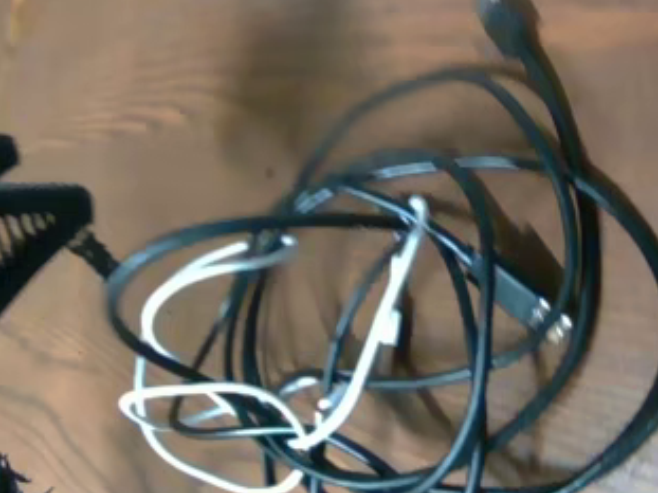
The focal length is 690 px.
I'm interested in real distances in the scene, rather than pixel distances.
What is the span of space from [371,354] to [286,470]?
0.109 m

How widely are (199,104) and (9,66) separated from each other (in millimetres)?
518

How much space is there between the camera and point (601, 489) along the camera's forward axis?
20.9cm

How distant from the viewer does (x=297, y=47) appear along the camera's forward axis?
1.227 ft

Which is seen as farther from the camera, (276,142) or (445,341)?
(276,142)

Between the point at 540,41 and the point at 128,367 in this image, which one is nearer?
the point at 540,41

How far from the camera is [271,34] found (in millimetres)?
395

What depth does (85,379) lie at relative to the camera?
52.7 cm

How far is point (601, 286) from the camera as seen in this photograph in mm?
219

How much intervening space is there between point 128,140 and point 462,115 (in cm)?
33.0

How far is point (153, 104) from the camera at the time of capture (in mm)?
507

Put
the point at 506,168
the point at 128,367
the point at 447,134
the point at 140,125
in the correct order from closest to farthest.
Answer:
the point at 506,168 < the point at 447,134 < the point at 128,367 < the point at 140,125

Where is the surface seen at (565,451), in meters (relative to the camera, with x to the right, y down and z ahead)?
(0.077, 0.067, 0.220)

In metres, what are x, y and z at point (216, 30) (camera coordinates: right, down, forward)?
(-0.073, -0.140, 0.448)

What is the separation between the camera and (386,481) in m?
0.234

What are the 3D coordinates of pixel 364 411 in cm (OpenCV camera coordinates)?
(1.5, 7.1, 29.3)

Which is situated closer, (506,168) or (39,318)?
(506,168)

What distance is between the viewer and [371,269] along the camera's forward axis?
0.297 meters

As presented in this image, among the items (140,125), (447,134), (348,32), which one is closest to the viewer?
(447,134)

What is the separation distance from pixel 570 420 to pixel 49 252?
0.198m

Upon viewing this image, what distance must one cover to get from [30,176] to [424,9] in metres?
0.539

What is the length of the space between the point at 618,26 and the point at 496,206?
0.242 ft

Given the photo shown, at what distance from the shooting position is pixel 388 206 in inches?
10.15
